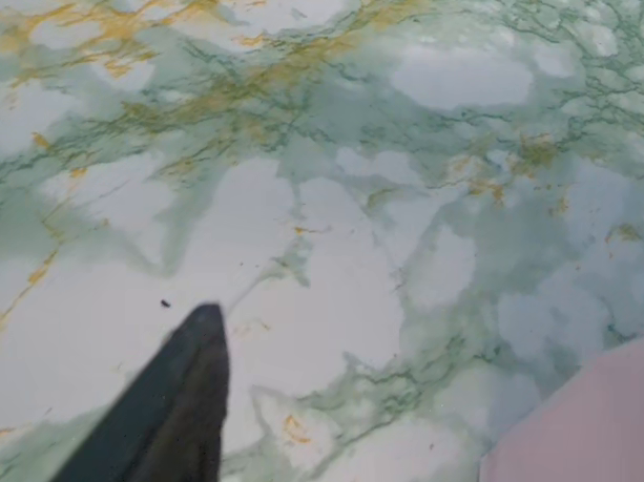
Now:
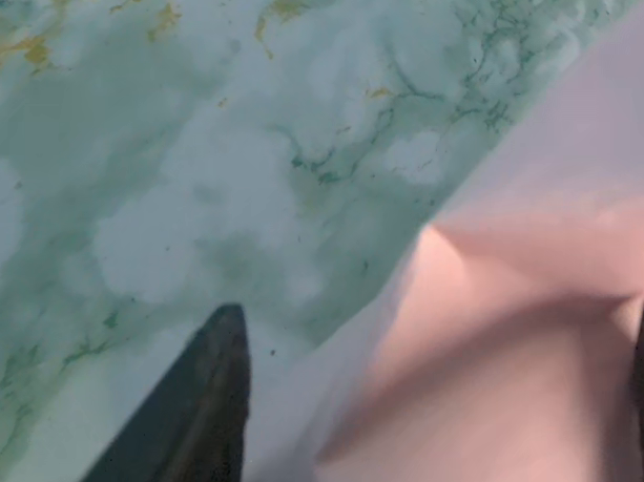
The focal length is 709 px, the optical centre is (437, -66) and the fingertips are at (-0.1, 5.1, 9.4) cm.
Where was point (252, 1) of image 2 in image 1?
[608, 218]
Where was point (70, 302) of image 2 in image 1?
[482, 328]
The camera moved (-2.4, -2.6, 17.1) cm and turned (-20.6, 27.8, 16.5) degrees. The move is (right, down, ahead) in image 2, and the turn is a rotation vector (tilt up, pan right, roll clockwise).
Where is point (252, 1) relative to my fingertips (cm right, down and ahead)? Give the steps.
In image 1: (608, 218)
Lens distortion: small, but non-square pixels can throw off triangulation
Estimated depth ≈ 23.1 cm
Right of the camera ≈ -6.1 cm
Down from the camera ≈ 2.0 cm
From the fingertips = (right, down, depth) - fingertips = (-6.1, 2.0, 23.1) - (-0.1, 5.1, 9.4) = (-6.0, -3.1, 13.7) cm
Would closing now pinch that exact spot? no
